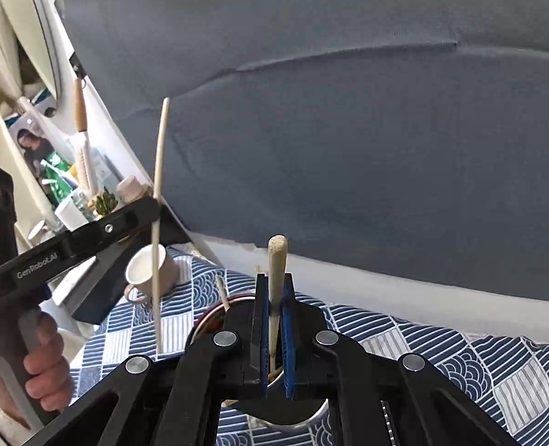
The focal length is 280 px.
1. Is it more than 0.06 m from the camera to the point at (305, 321)? Answer yes or no.
Yes
2. How far is the point at (386, 0) from where the picture was taken?
Approx. 0.145 m
3. Give me the range from the camera to the point at (189, 285).
Approx. 0.521 m
4. Work out how far the point at (423, 189) is from the camera's viewpoint.
Approx. 0.252 m
5. The point at (259, 199) farther than the point at (337, 370) by?
Approx. 0.345 m
6. If I'm looking through this camera, how far away is the point at (407, 125)?
Approx. 0.213 m
7. Give an estimate of the distance between the point at (189, 285) and the point at (423, 189).
Approx. 0.439 m
